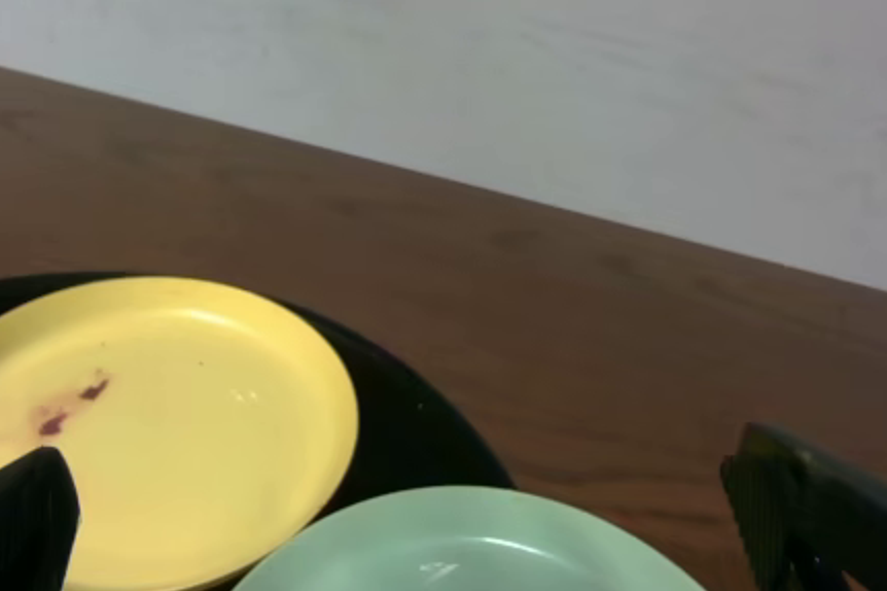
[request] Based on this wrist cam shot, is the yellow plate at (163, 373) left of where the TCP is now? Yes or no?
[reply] yes
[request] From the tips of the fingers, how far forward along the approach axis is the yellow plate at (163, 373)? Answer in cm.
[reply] 20.9 centimeters
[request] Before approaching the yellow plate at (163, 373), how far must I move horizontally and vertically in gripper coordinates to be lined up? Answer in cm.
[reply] 11.3 centimeters left, then 12.8 centimeters down
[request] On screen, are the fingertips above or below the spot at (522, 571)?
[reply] above
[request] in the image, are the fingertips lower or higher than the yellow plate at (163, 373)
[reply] lower
